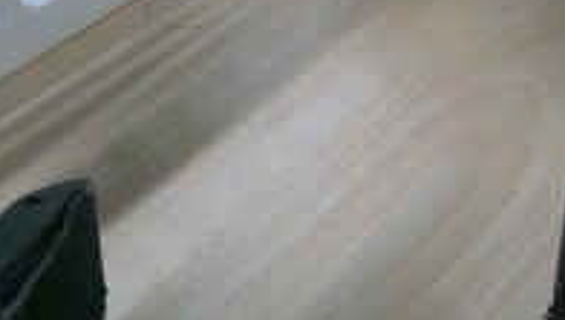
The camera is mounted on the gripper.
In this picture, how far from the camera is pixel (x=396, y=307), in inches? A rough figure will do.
~5 inches
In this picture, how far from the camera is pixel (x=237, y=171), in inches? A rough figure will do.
~5 inches
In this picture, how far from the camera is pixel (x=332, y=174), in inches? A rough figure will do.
~5 inches
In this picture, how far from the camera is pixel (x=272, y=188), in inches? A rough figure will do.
~5 inches
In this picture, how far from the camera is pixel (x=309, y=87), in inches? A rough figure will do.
~6 inches
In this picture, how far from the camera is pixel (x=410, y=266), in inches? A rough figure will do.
~5 inches
